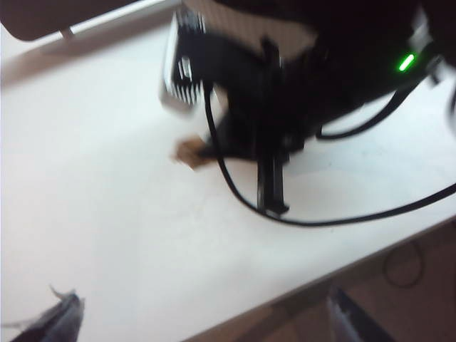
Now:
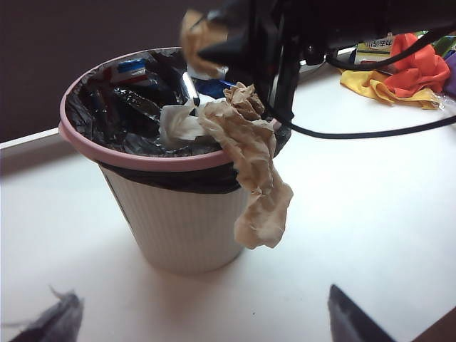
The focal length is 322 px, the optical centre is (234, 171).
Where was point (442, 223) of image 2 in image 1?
out of view
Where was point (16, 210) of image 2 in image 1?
[113, 79]
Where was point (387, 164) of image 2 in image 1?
out of view
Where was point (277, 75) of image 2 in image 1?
moved
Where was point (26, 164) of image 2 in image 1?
[115, 40]
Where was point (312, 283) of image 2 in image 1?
[394, 142]
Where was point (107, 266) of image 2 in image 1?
[194, 125]
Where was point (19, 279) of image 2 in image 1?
[122, 133]
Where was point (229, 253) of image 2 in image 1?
hidden
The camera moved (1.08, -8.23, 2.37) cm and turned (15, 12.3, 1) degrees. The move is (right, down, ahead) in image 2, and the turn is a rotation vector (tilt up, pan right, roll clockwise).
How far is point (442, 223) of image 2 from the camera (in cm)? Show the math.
Same point in image 1: out of view, so can't triangulate
Estimated depth ≈ 56.9 cm
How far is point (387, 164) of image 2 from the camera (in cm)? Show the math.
Same point in image 1: out of view, so can't triangulate
Estimated depth ≈ 68.1 cm
